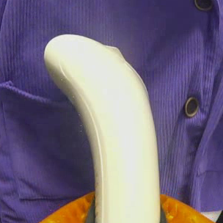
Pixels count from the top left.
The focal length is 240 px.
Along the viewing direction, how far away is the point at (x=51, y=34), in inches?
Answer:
Roughly 7.6 inches
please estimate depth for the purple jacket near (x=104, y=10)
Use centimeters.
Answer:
Roughly 19.5 centimeters
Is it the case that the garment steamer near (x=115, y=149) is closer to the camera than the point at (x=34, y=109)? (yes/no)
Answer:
Yes
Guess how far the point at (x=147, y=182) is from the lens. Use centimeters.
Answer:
Roughly 11.2 centimeters
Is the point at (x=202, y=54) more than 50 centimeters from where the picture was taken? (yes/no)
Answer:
No
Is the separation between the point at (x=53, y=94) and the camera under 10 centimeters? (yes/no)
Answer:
No
